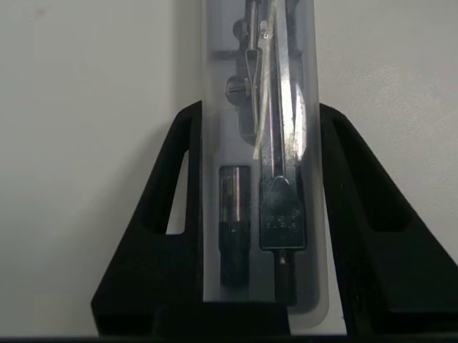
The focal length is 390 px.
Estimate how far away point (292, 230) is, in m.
0.107
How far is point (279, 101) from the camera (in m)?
0.114
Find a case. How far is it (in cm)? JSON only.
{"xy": [261, 183], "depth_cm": 11.0}
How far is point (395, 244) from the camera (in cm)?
7.6
